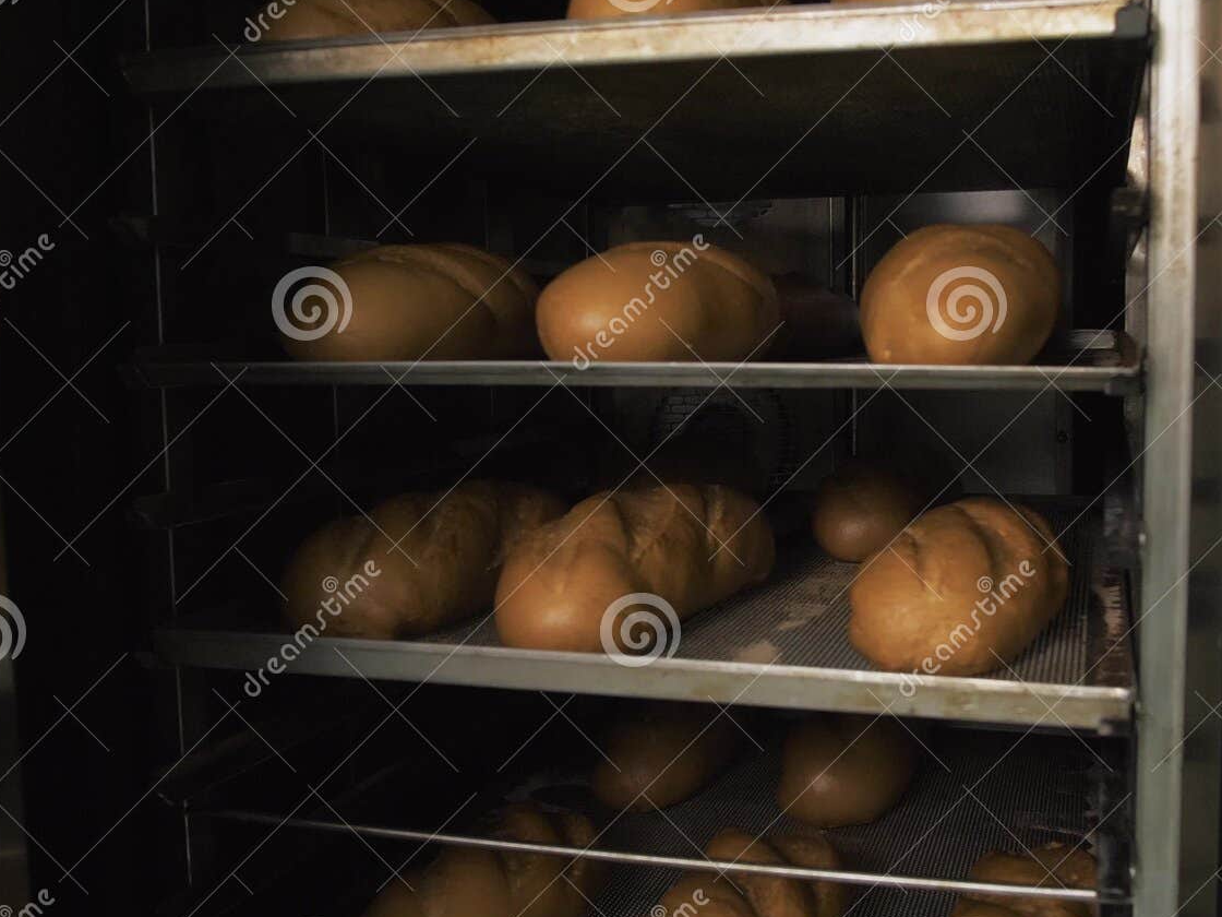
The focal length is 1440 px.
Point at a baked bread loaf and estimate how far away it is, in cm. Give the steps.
Location: (419, 561)
Endpoints: (286, 610), (562, 501)
Apparent size = sqrt((562 - 286)**2 + (610 - 501)**2) = 297 px
Real size ~ 20.0 cm
Distance from the camera = focal length * real size / apparent size = 1440 * 20.0 / 297 = 97.0 cm
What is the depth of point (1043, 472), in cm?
127.6
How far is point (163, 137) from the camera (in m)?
0.92
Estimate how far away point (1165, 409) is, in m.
0.76
